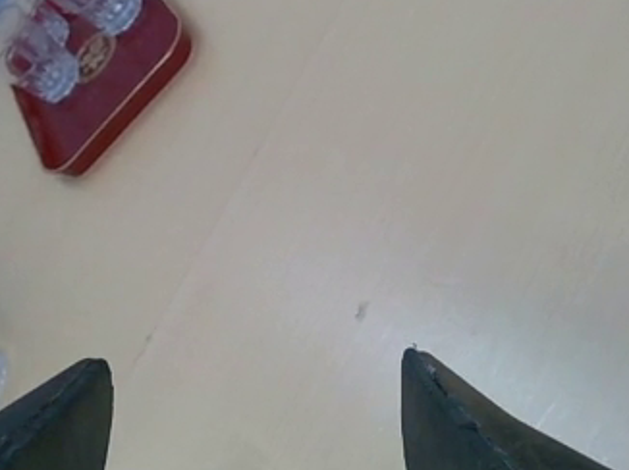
> Range to the point at (246,81)?
A: 1.169m
B: 0.548m
B
> Range to the point at (483,307)?
A: 0.657m
B: 0.372m
C: 0.211m
B
> Range to the point at (599,66)?
A: 0.392m
B: 0.567m
A
> Range to the point at (448,241)?
A: 0.398m
B: 0.232m
A
> Range to the point at (168,241)?
A: 0.245m
B: 1.119m
C: 0.524m
D: 2.392m
C
> Range to the point at (319,164)?
A: 1.001m
B: 0.473m
B
> If you measured straight from the point at (319,164) to the point at (448,241) with a ruler, what would you get?
A: 0.225m
B: 0.458m
C: 0.110m
C
